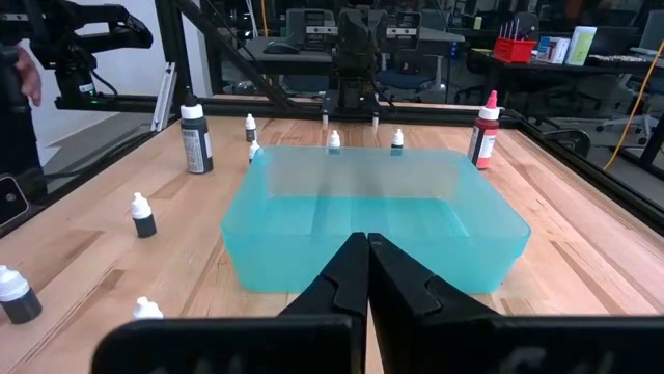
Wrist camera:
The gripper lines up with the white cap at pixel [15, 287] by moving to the left.
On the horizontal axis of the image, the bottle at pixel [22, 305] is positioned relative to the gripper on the left.
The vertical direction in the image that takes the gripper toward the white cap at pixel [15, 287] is down.
